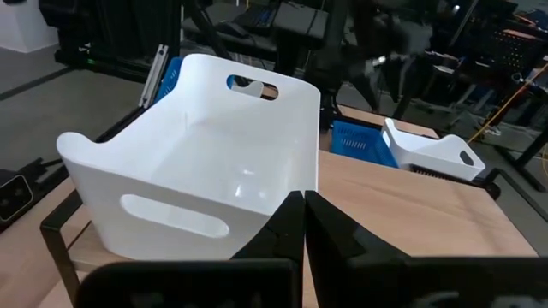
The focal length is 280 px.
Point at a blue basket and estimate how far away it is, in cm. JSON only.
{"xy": [358, 144], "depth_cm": 65.5}
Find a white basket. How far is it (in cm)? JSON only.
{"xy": [449, 146], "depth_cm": 62.2}
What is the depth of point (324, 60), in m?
0.620
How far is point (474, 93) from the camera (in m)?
3.426
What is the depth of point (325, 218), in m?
0.079
